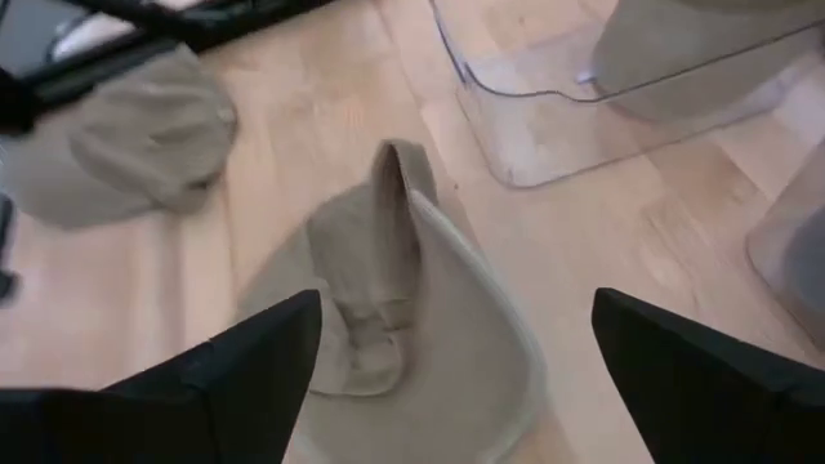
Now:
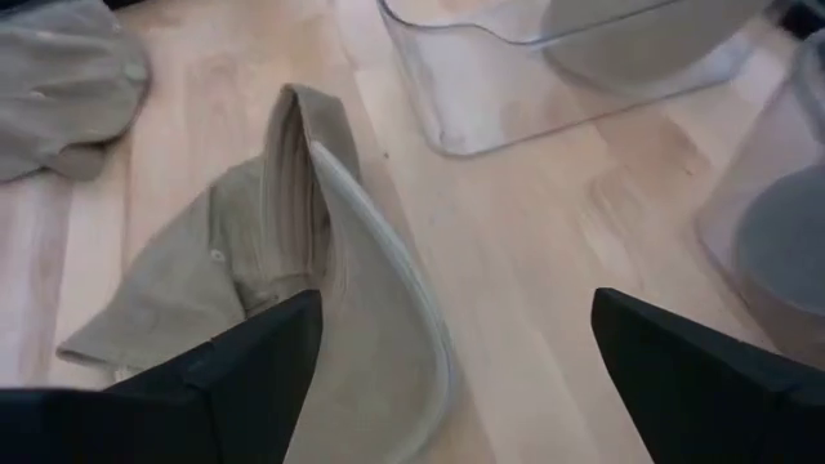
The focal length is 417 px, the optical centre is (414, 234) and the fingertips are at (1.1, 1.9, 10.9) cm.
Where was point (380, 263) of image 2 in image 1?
[475, 291]
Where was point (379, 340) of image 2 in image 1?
[473, 354]
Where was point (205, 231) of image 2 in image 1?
[309, 262]
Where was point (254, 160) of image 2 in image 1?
[343, 197]
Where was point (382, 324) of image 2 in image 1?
[476, 340]
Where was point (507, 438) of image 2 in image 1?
[586, 439]
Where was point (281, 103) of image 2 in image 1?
[381, 155]
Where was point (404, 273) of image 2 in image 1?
[499, 298]
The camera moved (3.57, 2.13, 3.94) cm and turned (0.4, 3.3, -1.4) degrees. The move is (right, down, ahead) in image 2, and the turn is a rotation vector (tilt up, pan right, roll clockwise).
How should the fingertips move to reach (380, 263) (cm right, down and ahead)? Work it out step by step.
Match in image 1: (475, 291)
Lens distortion: small
With the camera's turn undone = (475, 291) rotated by (-0.4, -3.3, 1.4) degrees = (449, 295)
Parallax in x = 449 - 380 = 69 px
Pixels from centre = 449 - 414 = 35 px
Depth = (focal length * move right - pixels from centre * move ahead) / parallax = (417 * 3.57 - 35 * 3.94) / 69 = (1488.69 - 137.9) / 69 = 1350.79 / 69 = 19.6 cm
Right of the camera = (x - centre x) * depth / focal length = (380 - 414) * 19.6 / 417 = -1.6 cm
Down from the camera = (y - centre y) * depth / focal length = (263 - 234) * 19.6 / 417 = 1.4 cm
Offset = (right, down, depth) - fingertips = (-1.6, 1.4, 19.6) - (1.1, 1.9, 10.9) = (-2.7, -0.5, 8.7) cm
Between the fingers? no
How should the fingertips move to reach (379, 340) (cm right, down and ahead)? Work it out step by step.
Match in image 1: (473, 354)
Lens distortion: small
With the camera's turn undone = (473, 354) rotated by (-0.4, -3.3, 1.4) degrees = (446, 358)
Parallax in x = 446 - 379 = 67 px
Pixels from centre = 446 - 414 = 32 px
Depth = (focal length * move right - pixels from centre * move ahead) / parallax = (417 * 3.57 - 32 * 3.94) / 67 = (1488.69 - 126.08) / 67 = 1362.61 / 67 = 20.3 cm
Right of the camera = (x - centre x) * depth / focal length = (379 - 414) * 20.3 / 417 = -1.7 cm
Down from the camera = (y - centre y) * depth / focal length = (340 - 234) * 20.3 / 417 = 5.2 cm
Offset = (right, down, depth) - fingertips = (-1.7, 5.2, 20.3) - (1.1, 1.9, 10.9) = (-2.8, 3.3, 9.4) cm
Between the fingers? no
